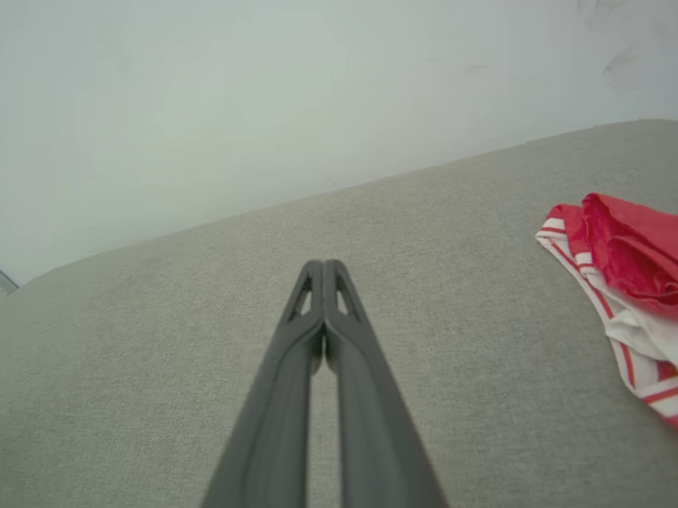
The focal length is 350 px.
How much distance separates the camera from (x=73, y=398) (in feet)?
0.98

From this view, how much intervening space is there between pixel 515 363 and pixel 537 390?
19 millimetres

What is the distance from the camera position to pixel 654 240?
8.38 inches

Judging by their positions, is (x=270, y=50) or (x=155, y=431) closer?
(x=155, y=431)

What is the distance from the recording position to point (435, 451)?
0.19 m

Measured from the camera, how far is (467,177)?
0.41 m

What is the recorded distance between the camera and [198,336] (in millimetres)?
313

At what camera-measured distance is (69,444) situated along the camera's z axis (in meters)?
0.26

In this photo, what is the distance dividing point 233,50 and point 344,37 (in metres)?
0.18

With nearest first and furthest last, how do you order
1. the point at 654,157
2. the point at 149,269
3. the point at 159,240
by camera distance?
the point at 654,157, the point at 149,269, the point at 159,240

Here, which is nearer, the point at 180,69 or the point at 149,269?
the point at 149,269

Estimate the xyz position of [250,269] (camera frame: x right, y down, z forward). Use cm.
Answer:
(-9.8, 1.7, 37.8)

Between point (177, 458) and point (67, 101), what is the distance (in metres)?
0.69

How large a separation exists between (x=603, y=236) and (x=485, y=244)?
0.270 ft

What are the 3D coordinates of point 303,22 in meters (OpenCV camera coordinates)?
(-0.053, -0.348, 0.510)

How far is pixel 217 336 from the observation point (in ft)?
1.01

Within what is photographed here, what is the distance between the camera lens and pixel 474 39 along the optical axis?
0.51 metres

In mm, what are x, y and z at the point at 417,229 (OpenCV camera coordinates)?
(78, -24, 347)

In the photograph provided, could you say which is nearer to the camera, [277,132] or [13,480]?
[13,480]

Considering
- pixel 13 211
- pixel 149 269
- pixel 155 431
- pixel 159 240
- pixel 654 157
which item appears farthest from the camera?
pixel 13 211

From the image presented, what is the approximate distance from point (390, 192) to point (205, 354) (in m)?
0.28

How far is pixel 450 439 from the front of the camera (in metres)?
0.20

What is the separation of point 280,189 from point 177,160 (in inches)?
8.19
